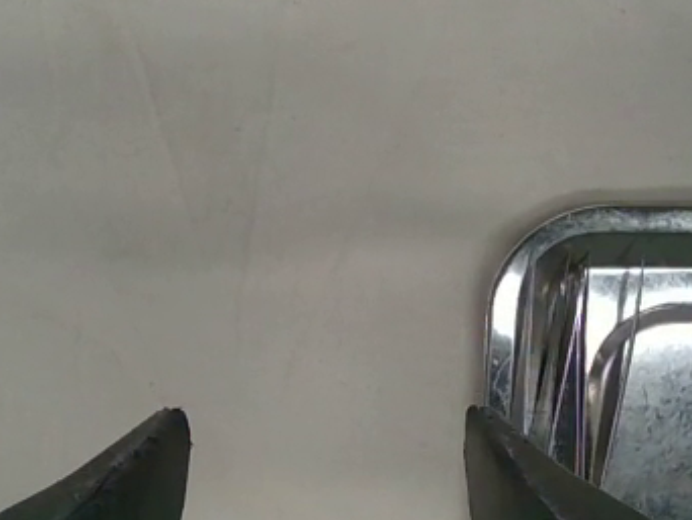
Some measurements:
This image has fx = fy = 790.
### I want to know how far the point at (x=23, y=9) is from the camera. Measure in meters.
0.234 meters

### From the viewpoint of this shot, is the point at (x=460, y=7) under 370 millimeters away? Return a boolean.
True

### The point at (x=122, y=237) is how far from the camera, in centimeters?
25.0 centimeters

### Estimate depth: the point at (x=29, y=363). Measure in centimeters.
26.4 centimeters

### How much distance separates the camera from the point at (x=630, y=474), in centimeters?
26.0 centimeters

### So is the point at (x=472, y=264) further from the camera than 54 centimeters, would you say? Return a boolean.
False

